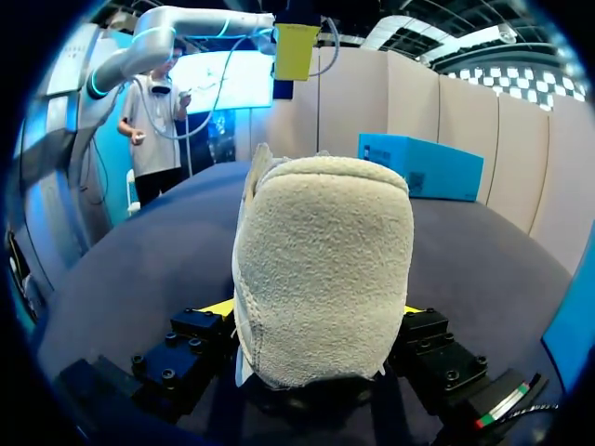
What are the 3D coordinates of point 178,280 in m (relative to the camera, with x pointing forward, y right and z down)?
(0.167, -0.139, 0.054)

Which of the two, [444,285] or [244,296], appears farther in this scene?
[444,285]

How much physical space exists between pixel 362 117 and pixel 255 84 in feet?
3.563

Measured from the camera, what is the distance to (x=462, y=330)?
0.113 m

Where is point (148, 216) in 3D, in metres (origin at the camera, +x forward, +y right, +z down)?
(0.310, -0.343, -0.025)

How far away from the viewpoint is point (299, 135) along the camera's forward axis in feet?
5.912

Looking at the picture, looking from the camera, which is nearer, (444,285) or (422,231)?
(444,285)

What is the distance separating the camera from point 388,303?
60 mm

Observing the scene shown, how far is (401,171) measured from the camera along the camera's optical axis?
40.5 centimetres

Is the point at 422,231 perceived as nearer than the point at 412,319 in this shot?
No

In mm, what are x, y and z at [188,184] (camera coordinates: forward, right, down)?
(528, -390, -141)

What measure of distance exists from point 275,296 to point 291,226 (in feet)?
0.077

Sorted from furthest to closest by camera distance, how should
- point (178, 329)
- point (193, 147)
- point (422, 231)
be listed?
point (193, 147) → point (422, 231) → point (178, 329)

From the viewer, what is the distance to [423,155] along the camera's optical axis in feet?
1.218

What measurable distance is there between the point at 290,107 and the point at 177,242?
1.904 metres

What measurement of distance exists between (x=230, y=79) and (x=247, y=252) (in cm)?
202.6

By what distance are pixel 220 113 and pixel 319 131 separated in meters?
1.067

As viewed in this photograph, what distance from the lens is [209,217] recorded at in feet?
1.000

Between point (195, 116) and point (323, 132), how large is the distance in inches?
49.38

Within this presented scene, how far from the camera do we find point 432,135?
172.8 cm

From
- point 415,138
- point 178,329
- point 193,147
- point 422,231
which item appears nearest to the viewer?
point 178,329

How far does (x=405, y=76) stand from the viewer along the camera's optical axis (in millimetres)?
1337

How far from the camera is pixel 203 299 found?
0.492ft
